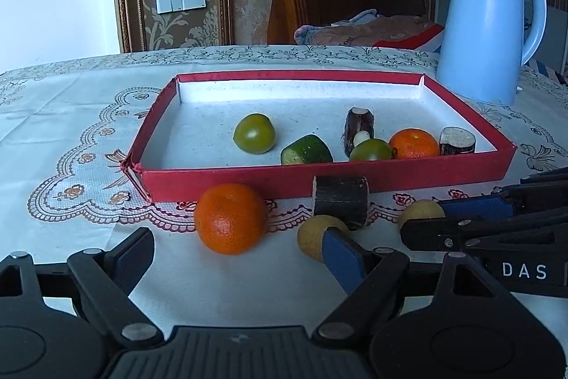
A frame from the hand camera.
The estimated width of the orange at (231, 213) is 4.2 cm.
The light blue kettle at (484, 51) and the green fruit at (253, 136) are 39.5 cm apart.
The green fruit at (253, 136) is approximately 3.5 cm in width.
